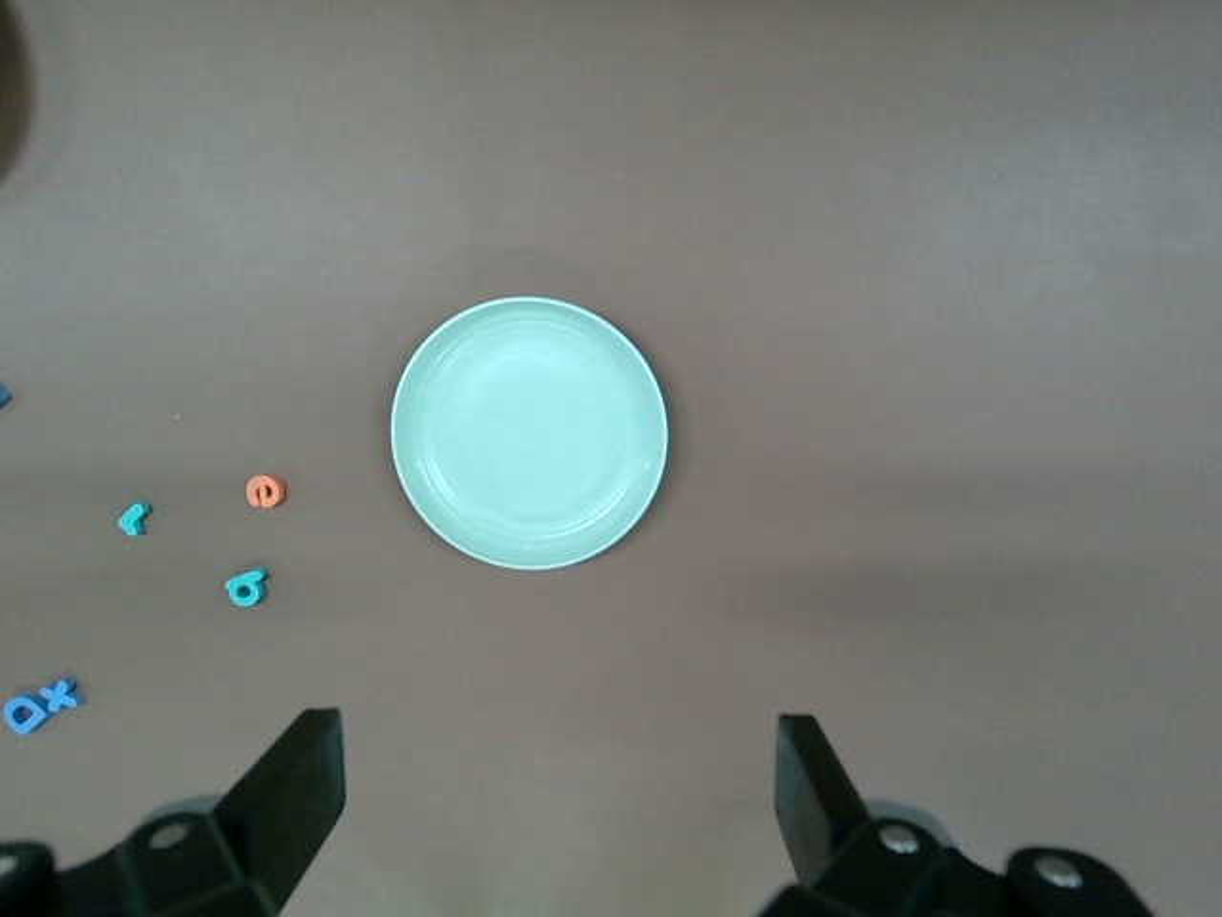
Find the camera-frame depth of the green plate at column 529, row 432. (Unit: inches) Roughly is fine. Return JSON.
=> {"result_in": 22}
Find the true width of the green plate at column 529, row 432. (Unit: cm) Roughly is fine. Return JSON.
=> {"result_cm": 20}
